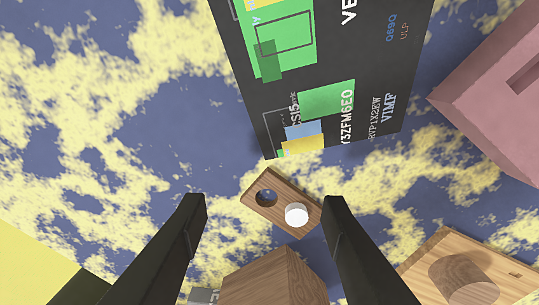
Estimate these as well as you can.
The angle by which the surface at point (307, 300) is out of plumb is 0°.
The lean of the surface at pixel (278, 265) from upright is 0°.
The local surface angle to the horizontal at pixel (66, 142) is 0°.
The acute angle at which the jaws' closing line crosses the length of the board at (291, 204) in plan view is 37°.
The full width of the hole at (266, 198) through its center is 19mm.
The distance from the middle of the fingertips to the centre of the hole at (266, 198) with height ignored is 29mm.
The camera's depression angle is 67°.
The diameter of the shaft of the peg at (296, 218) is 19mm.
